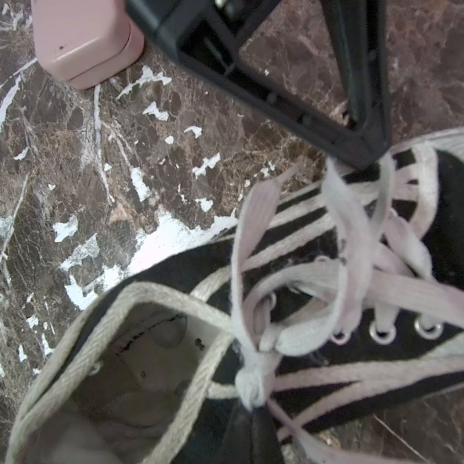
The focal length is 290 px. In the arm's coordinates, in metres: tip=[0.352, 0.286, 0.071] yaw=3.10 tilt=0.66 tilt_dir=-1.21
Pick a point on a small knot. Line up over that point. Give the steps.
Small knot: pixel (252, 386)
Going straight down, the gripper lands at: (281, 371)
Offset right in the image ~ 0.004 m
Offset up in the image ~ 0.011 m (measured in the arm's xy plane; from this camera angle, the point appears below the landing spot)
Image right, in the arm's axes = (cos(yaw), sin(yaw)) = (cos(3.10), sin(3.10)) = (-0.999, 0.042)
Image up, in the arm's axes = (-sin(yaw), cos(yaw)) = (-0.042, -0.999)
Move = offset right * image right + offset up * image up = 0.004 * (-0.999, 0.042) + 0.011 * (-0.042, -0.999) = (-0.004, -0.011) m
Target = tip + move = (0.352, 0.286) + (-0.004, -0.011) = (0.348, 0.275) m
Length of the move = sqrt((-0.004)**2 + (-0.011)**2) = 0.012 m
Lined up already (within 0.02 m)? 0.012 < 0.02, so yes
